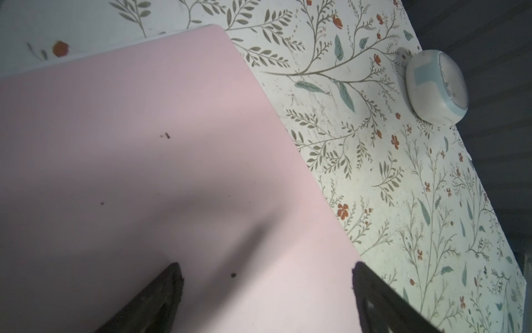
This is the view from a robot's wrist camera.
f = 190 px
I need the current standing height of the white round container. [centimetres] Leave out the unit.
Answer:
4.1
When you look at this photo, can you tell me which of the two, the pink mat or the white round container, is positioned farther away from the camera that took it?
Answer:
white round container
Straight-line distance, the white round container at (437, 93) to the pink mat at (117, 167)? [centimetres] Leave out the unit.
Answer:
33.7
